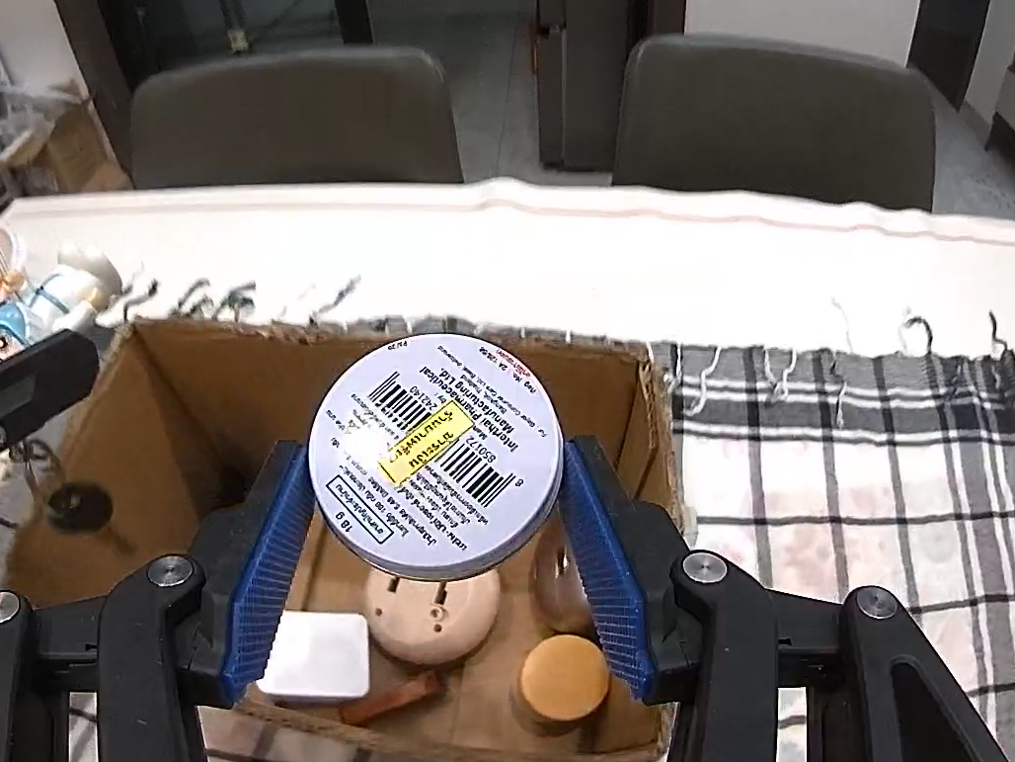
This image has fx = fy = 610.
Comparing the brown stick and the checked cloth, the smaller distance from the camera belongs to the brown stick.
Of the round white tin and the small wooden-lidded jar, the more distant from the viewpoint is the small wooden-lidded jar.
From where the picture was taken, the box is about 204 mm away.
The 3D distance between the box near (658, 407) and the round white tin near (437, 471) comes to 124 mm.
